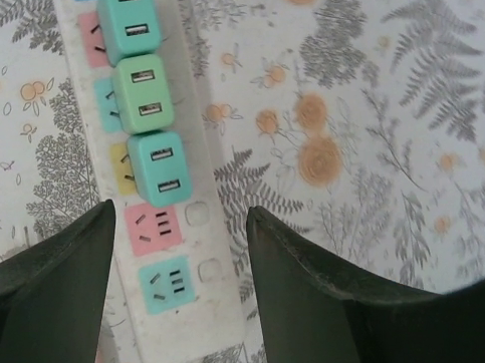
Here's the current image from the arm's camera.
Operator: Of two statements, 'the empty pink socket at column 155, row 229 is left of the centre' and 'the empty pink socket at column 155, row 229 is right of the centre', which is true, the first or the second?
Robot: the first
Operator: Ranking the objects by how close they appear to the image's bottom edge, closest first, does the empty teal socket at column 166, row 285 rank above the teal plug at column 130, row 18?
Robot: yes
